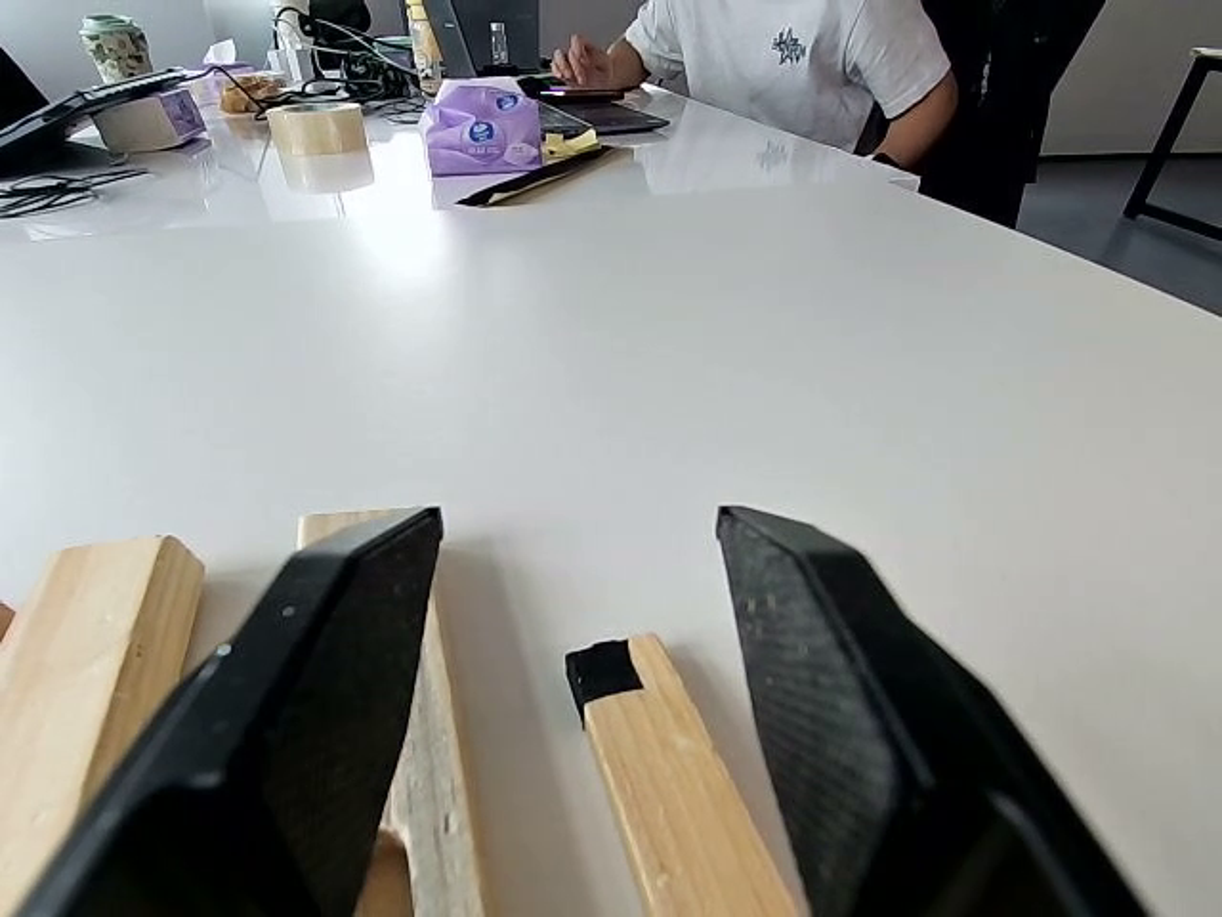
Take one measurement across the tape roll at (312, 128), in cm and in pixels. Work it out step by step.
Actual size ≈ 10.5 cm
Edges: (272, 131), (364, 125)
Size in the image = sqrt((364 - 272)^2 + (131 - 125)^2) = 92 px
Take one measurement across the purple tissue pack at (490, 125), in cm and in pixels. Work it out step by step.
Actual size ≈ 11.3 cm
Edges: (423, 130), (539, 122)
Size in the image = sqrt((539 - 423)^2 + (130 - 122)^2) = 116 px
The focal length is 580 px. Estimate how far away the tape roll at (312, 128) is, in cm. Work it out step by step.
Depth = focal length * actual size / size in the image = 580 * 10.5 / 92 = 66.2 cm
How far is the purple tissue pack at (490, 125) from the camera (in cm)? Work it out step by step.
Depth = focal length * actual size / size in the image = 580 * 11.3 / 116 = 56.5 cm
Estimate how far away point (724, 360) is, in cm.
26.9
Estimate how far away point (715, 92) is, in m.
0.949
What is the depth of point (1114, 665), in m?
0.141
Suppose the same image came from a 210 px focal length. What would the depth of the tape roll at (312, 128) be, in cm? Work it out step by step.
Depth = focal length * actual size / size in the image = 210 * 10.5 / 92 = 24.0 cm
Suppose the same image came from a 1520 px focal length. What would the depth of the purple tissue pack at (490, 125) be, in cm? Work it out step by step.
Depth = focal length * actual size / size in the image = 1520 * 11.3 / 116 = 148.1 cm
